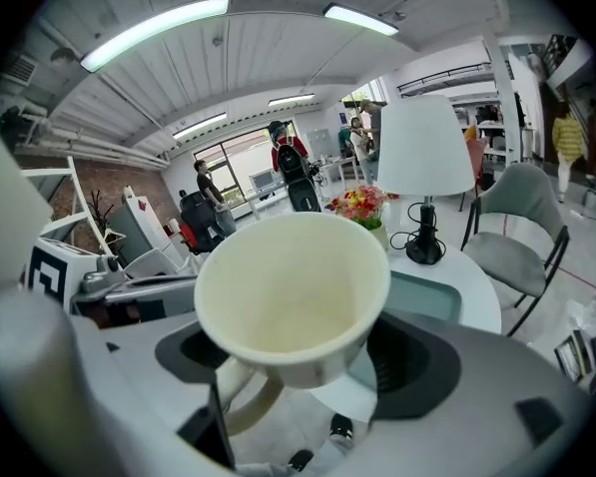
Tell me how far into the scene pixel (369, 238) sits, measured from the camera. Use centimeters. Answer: Depth: 8.7 cm.
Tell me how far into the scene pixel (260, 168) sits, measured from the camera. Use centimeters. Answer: Depth: 429.2 cm.
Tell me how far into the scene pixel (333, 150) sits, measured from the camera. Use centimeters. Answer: Depth: 480.2 cm.
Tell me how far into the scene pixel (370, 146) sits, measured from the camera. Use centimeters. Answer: Depth: 248.7 cm.
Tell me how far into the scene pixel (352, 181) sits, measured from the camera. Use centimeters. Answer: Depth: 375.0 cm.
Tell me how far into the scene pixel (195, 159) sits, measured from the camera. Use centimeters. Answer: Depth: 358.3 cm.
